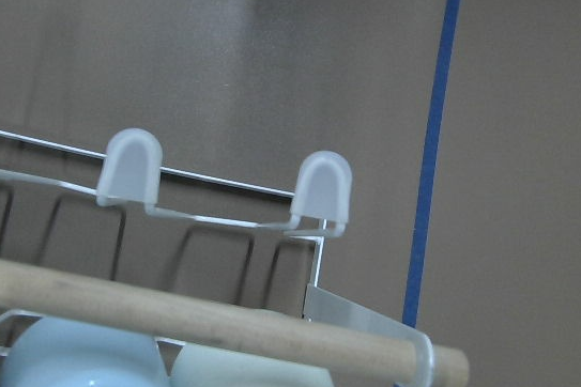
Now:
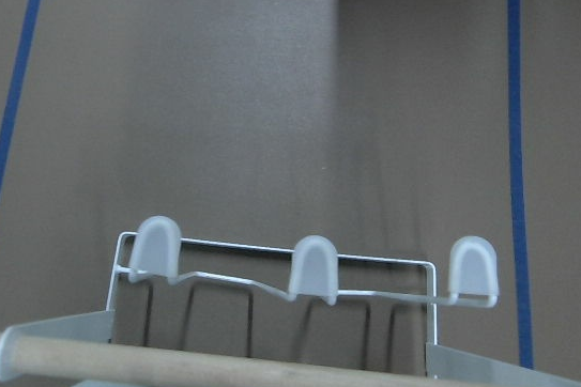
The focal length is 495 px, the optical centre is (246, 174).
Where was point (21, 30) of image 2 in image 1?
out of view
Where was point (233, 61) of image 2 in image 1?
out of view
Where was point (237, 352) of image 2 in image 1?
[99, 274]
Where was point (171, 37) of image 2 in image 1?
out of view
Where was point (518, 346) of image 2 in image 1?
[404, 298]
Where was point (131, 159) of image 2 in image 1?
[4, 47]
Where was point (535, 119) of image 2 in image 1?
[466, 61]
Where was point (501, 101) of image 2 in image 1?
[433, 36]
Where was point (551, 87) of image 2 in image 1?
[489, 28]
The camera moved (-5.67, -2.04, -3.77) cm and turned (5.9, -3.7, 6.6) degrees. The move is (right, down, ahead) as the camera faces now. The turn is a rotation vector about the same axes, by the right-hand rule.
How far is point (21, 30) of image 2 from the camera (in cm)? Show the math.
Same point in image 1: out of view, so can't triangulate
Estimated depth ≈ 40.6 cm
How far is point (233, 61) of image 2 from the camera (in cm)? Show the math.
Same point in image 1: out of view, so can't triangulate
Estimated depth ≈ 40.4 cm
